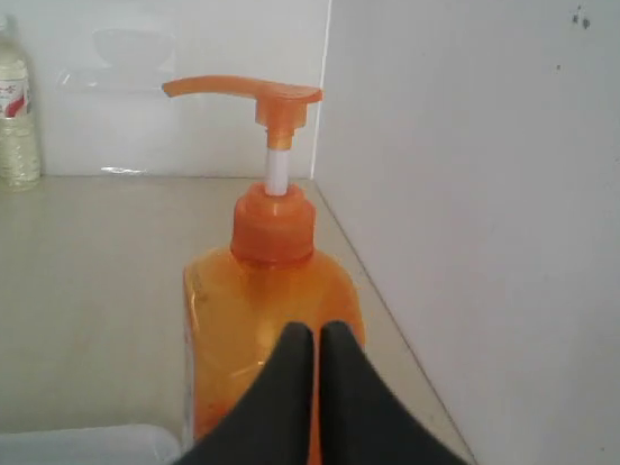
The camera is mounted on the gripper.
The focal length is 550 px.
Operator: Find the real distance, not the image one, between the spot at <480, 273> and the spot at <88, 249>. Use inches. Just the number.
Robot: 17.4
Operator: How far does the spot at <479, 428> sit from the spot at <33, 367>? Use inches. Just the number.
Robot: 13.9
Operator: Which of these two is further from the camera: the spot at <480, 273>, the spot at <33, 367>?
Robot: spot at <33, 367>
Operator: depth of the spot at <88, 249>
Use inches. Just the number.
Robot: 25.0
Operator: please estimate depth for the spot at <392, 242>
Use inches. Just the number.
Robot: 22.1
